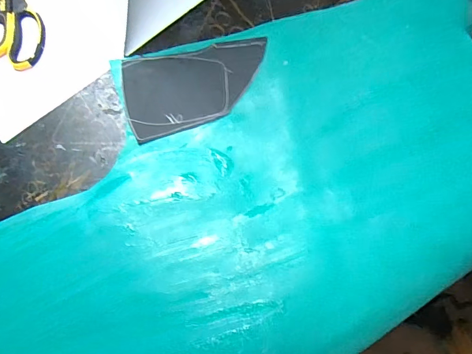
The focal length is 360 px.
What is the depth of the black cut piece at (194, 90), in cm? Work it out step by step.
Edges: (121, 84), (263, 58)
Real span ≈ 16.7 cm
Apparent span = √((263 - 121)² + (84 - 58)²) = 144 px
Depth = focal length · real span / apparent span = 360 · 16.7 / 144 = 41.8 cm
